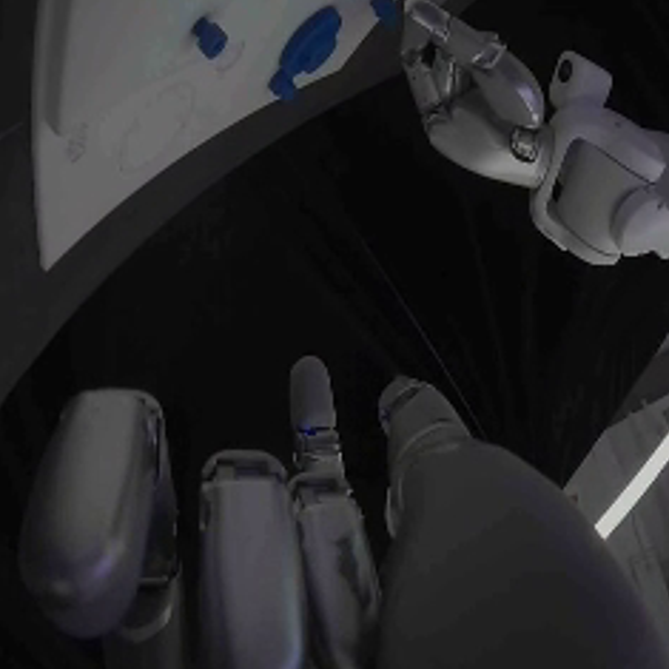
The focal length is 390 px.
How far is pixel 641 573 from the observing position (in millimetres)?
1395

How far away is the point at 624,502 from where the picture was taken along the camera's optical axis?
4.084 feet

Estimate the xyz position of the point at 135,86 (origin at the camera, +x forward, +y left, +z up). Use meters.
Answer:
(0.163, 0.093, 0.096)

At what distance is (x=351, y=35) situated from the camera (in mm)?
396

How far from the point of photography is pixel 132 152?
230 millimetres

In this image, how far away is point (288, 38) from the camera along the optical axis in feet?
0.97

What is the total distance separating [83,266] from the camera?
0.950 ft

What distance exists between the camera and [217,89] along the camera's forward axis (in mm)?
271

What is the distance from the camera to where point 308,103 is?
516mm

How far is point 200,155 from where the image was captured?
356 mm

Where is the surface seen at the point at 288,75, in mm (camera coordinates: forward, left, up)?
(334, 45, 189)
